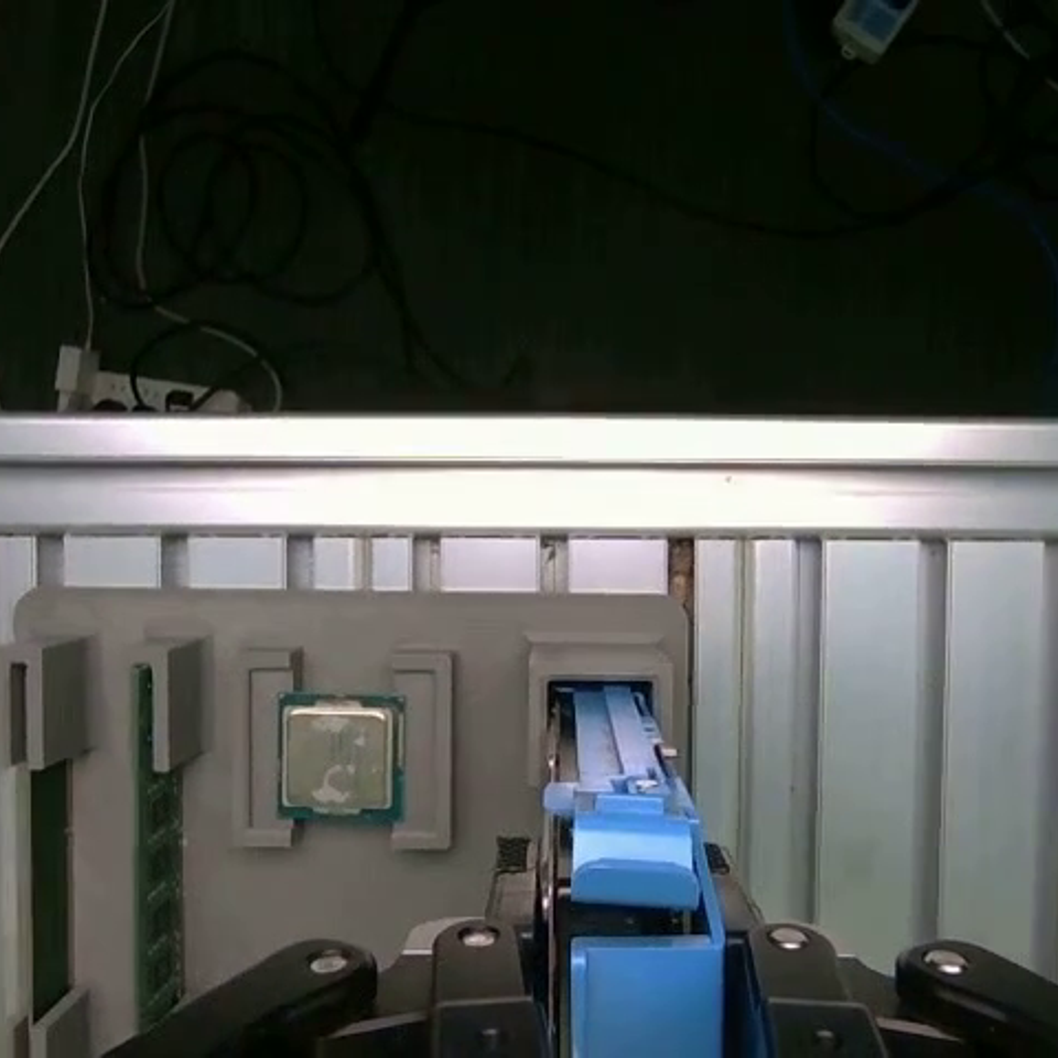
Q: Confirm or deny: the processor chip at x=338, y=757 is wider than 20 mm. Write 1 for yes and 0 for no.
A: 1
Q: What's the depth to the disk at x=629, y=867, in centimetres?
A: 12.5
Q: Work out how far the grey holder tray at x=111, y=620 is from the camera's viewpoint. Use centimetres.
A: 26.6
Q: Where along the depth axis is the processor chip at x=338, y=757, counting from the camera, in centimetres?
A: 25.6
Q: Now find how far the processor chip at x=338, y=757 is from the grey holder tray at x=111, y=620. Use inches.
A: 3.3
